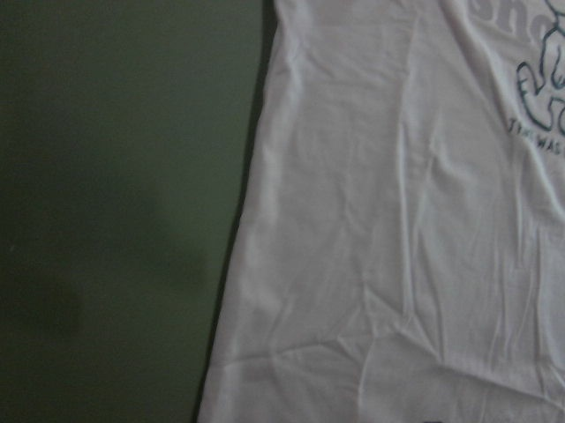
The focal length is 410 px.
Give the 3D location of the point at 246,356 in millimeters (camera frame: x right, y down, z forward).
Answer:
(-19, 73, 211)

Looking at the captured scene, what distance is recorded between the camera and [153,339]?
0.195 m

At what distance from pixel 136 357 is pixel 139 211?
6.9cm

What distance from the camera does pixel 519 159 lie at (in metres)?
0.280

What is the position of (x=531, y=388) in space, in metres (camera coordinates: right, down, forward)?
(0.176, 0.124, 0.289)

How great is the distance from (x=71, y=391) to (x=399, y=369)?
175 mm

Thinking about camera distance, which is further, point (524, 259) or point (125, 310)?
point (524, 259)

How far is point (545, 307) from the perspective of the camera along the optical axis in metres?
0.291

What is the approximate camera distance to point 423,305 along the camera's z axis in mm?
250

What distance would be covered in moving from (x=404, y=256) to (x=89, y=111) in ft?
0.592

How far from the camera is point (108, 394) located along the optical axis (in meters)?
0.191

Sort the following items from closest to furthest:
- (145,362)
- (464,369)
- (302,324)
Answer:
(145,362), (302,324), (464,369)

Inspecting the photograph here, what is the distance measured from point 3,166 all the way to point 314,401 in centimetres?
18.9

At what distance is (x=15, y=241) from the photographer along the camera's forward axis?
0.561 ft

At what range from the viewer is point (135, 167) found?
0.601ft

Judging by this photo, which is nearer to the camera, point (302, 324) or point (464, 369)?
point (302, 324)

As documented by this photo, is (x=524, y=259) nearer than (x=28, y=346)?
No

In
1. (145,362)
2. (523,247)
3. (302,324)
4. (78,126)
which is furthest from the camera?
(523,247)

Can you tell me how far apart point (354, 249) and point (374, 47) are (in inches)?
4.63

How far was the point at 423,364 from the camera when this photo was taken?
0.812ft

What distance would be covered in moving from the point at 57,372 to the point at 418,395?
0.201 meters

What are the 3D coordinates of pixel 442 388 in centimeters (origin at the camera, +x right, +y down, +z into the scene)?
(10.1, 11.0, 25.9)

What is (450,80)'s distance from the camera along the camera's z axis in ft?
0.848
